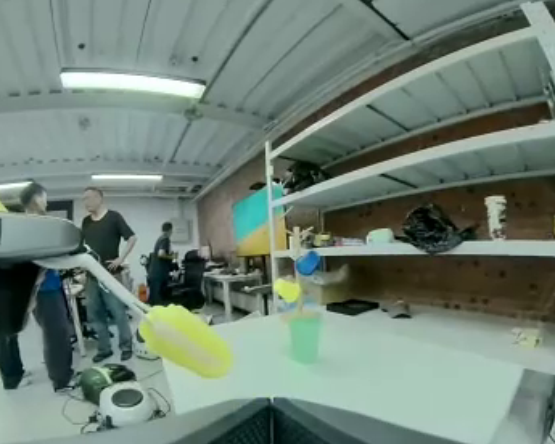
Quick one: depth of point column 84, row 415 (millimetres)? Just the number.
1034
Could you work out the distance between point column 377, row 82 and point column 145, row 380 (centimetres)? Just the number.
327.0
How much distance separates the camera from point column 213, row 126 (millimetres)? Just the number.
3550
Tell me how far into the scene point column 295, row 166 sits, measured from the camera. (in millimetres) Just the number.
1939
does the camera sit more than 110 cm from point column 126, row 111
Yes
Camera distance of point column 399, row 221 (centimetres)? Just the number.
178.6
